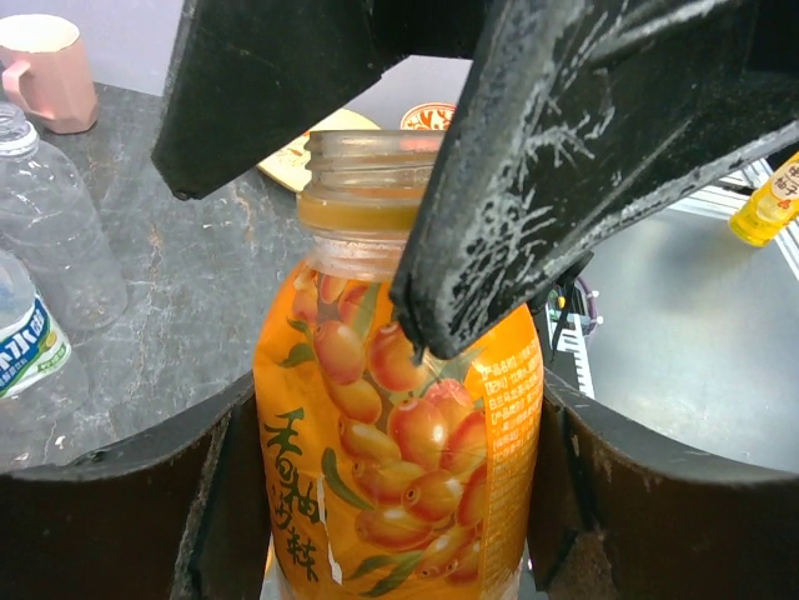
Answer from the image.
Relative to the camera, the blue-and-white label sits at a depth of 12.9 in.
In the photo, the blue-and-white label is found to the left of the gripper.
